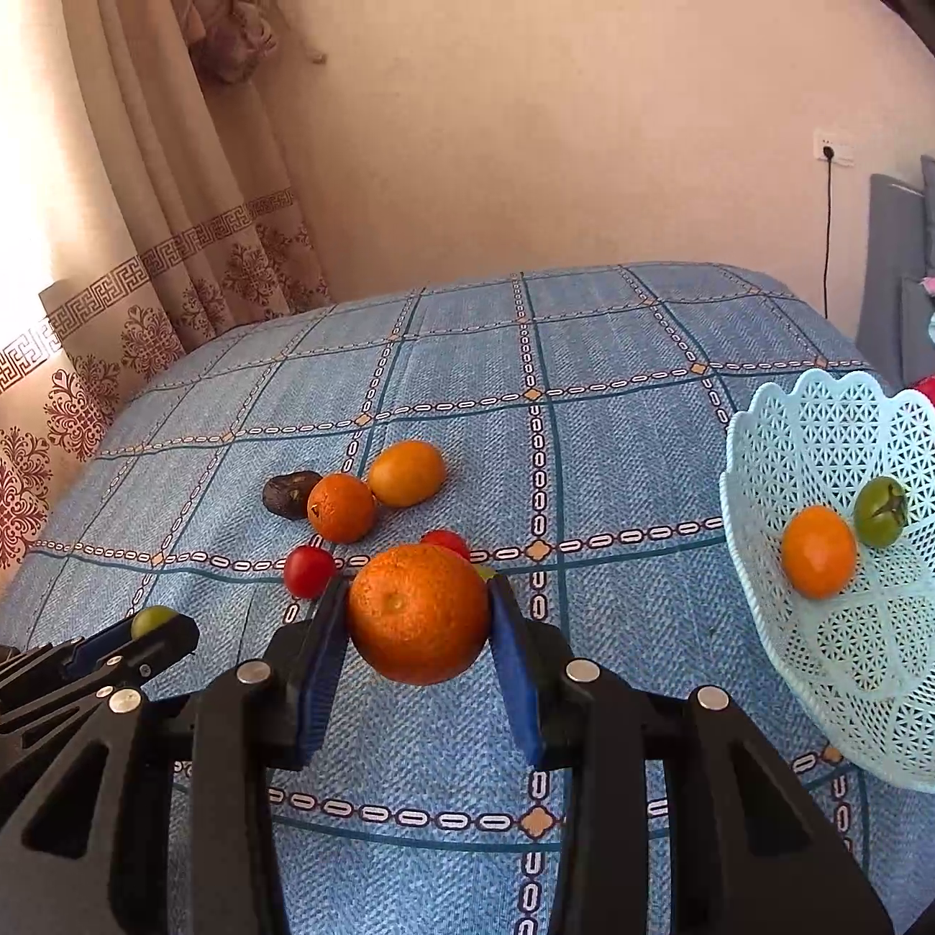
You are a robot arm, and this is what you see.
the orange fruit at (420,608) observed depth: 4 inches
depth to the large orange at (340,504): 9 inches
